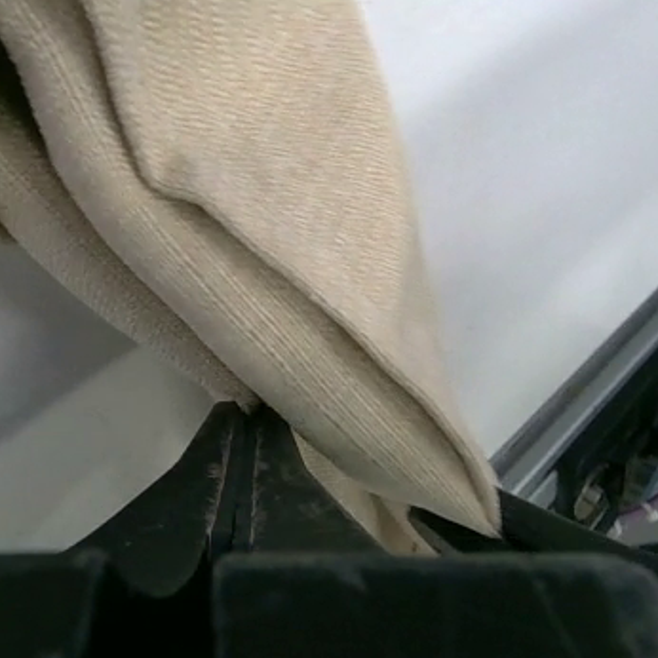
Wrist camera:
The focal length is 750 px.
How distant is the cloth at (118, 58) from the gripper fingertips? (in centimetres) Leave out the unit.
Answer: 7
